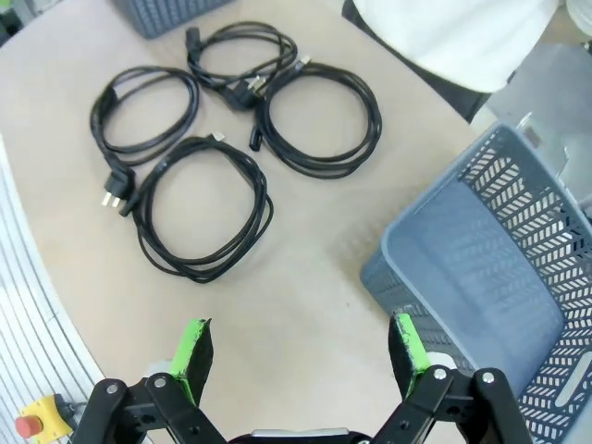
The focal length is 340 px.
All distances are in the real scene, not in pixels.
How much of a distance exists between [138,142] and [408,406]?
440mm

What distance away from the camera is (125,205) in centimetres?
35.1

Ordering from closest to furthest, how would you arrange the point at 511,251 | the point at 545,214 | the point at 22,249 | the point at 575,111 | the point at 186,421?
the point at 186,421
the point at 545,214
the point at 511,251
the point at 22,249
the point at 575,111

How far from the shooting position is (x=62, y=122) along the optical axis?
0.413 m

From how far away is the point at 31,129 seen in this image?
1.341ft

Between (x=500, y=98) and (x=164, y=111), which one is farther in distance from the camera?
(x=500, y=98)

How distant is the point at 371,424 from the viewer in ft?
1.059

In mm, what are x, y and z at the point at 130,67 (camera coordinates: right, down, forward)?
(-263, -256, 444)

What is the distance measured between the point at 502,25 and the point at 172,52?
500 millimetres

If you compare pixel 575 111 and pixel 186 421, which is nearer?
pixel 186 421

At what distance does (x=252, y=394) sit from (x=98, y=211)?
292mm

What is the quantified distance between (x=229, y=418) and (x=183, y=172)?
0.964 ft

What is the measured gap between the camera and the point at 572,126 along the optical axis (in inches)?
54.51

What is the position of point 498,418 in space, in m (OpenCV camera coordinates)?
(0.055, 0.051, 0.069)

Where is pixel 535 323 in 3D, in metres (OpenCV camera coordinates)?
(0.320, 0.126, 0.358)

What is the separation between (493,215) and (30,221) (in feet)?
2.096

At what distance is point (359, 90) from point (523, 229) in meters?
0.288

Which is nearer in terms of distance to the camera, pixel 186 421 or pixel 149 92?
pixel 186 421

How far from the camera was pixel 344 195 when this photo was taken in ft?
1.305

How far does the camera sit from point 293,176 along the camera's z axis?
40.2cm

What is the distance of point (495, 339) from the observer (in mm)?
351

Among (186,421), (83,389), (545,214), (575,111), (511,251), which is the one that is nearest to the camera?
(186,421)

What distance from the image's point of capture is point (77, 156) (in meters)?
0.397
